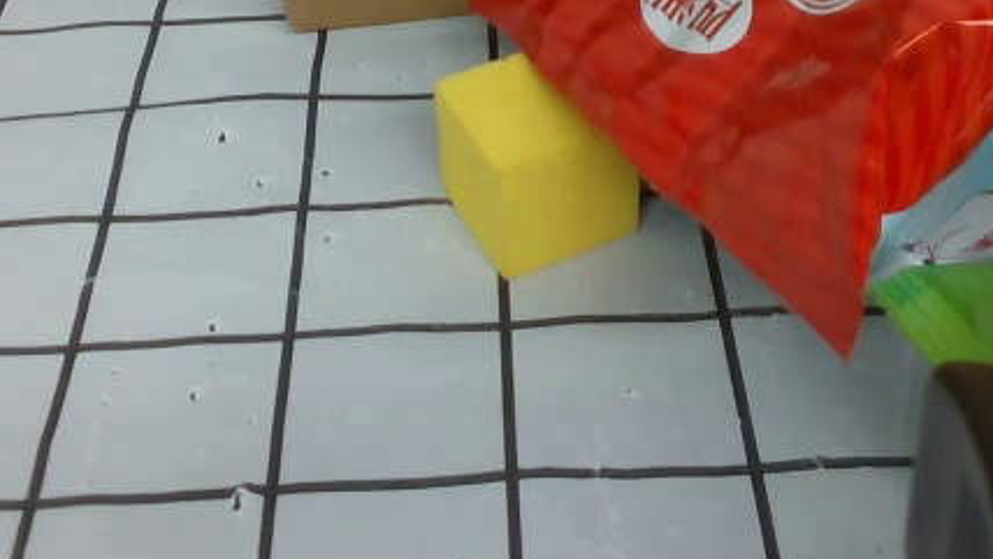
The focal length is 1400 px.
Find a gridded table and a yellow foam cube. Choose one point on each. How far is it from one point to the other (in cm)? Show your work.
Gridded table: at (22, 233), depth: about 32.8 cm
Yellow foam cube: at (534, 163), depth: about 28.7 cm
Gap across the image: about 11.9 cm
Depth gap = 32.8 - 28.7 = 4.1 cm
Total distance = sqrt(gap across the image^2 + depth gap^2) = sqrt(11.9^2 + 4.1^2) = 12.6 cm
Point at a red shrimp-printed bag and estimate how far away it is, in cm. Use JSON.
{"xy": [854, 47], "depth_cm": 23.4}
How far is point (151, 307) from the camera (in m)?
0.307
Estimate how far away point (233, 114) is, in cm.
35.8
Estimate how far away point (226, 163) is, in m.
0.344
